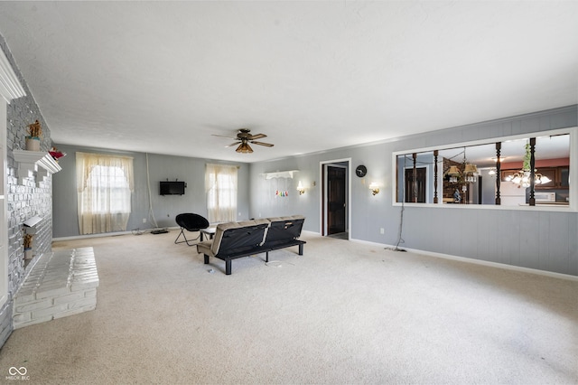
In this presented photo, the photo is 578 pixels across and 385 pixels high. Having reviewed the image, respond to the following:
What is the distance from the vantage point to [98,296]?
2.88 metres

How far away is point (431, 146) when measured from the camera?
4.76m

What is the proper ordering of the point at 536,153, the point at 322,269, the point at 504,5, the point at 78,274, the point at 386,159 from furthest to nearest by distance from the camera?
the point at 536,153 → the point at 386,159 → the point at 322,269 → the point at 78,274 → the point at 504,5

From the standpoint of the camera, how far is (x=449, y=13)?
1.65m

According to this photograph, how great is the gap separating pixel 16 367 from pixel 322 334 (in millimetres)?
2272

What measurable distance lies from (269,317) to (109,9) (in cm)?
276

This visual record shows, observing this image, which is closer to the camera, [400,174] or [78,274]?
[78,274]

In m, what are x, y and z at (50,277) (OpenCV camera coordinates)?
(-2.61, 0.93, 2.66)

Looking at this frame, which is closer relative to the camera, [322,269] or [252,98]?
[252,98]

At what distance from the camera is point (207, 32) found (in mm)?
1840

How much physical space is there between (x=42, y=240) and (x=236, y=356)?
3.90 metres

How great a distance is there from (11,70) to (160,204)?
6.47 metres

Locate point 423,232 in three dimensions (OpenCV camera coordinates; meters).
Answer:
(2.73, 0.82, 4.94)

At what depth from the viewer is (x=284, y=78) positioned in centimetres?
257

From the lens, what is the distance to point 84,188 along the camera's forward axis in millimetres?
6359

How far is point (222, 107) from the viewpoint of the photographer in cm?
342

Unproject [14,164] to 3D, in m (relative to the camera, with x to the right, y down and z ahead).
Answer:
(-2.50, -0.26, 2.22)

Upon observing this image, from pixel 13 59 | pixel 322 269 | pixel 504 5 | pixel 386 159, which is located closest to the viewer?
pixel 504 5

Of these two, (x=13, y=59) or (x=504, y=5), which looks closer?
(x=504, y=5)

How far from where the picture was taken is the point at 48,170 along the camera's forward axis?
3131 millimetres

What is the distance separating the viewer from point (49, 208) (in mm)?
4625

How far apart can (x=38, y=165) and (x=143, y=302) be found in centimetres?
201

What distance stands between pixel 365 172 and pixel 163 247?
4971 mm
